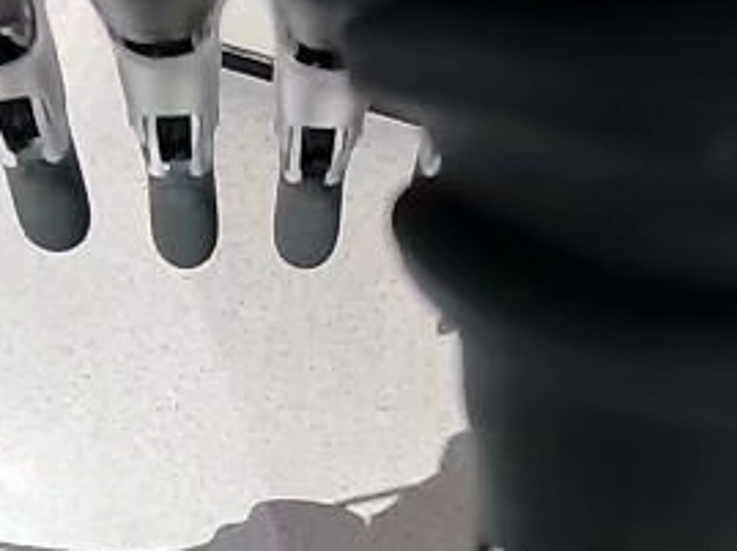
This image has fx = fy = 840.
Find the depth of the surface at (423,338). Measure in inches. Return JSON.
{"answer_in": 28.7}

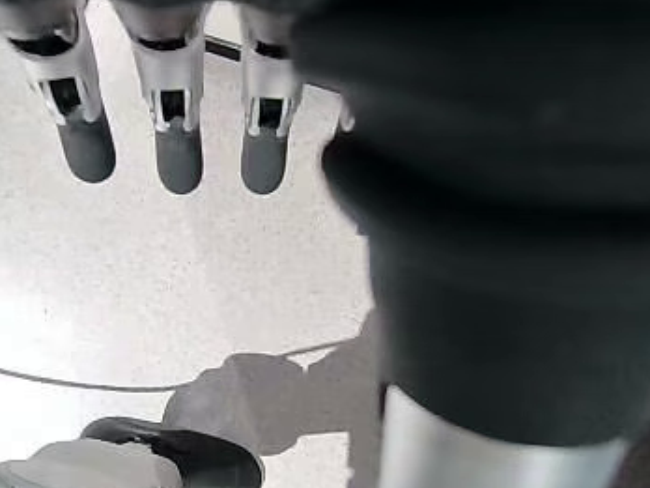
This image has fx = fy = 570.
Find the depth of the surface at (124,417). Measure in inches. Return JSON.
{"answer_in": 23.7}

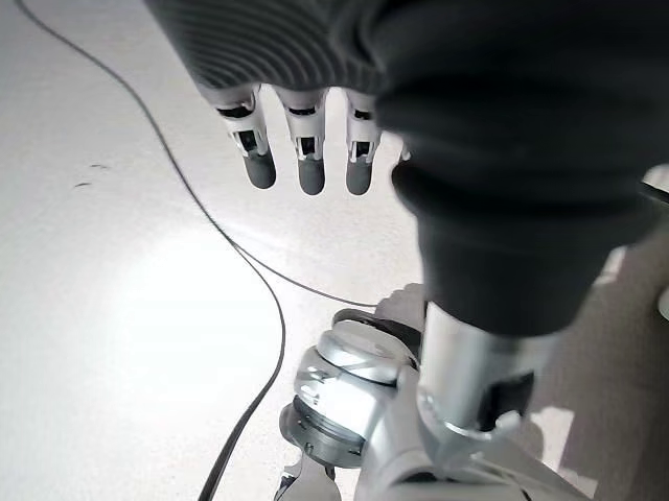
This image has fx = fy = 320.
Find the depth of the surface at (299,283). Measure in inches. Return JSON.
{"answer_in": 25.7}

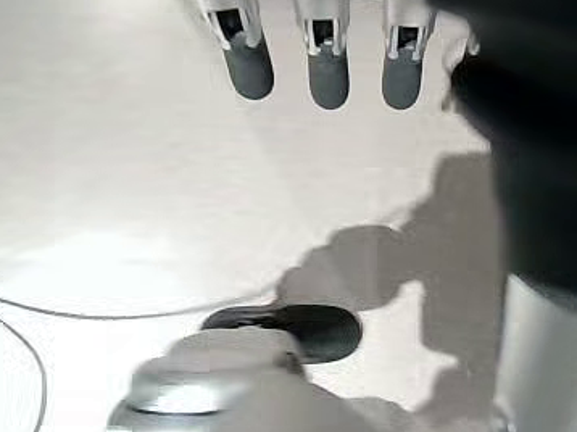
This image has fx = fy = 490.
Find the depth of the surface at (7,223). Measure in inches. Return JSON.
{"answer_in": 26.1}

